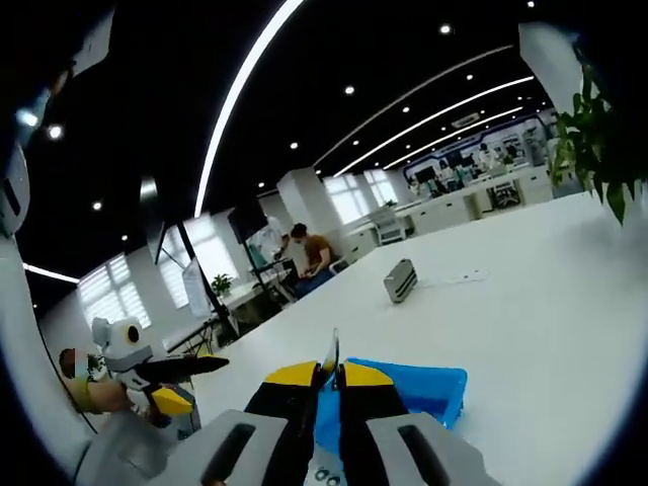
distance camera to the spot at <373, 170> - 5.39 metres
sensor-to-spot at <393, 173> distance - 5.16 metres
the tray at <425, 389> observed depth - 0.18 metres
